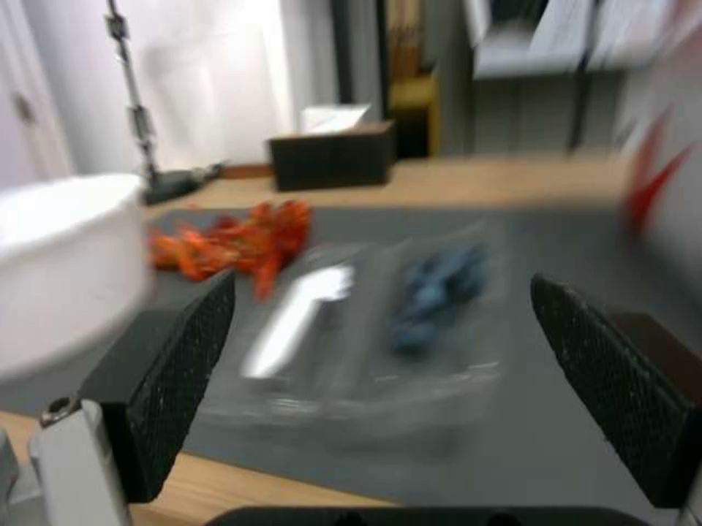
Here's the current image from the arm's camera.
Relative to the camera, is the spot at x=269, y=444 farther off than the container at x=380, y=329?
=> No
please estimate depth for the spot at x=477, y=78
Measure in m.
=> Close to 2.399 metres.
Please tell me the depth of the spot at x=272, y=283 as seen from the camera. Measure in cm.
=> About 39.5 centimetres from the camera.
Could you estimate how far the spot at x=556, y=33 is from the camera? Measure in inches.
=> About 78.9 inches from the camera.
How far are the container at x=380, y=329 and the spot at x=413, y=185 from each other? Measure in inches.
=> roughly 14.9 inches
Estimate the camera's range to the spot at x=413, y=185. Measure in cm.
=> The spot at x=413, y=185 sits about 65.1 centimetres away.
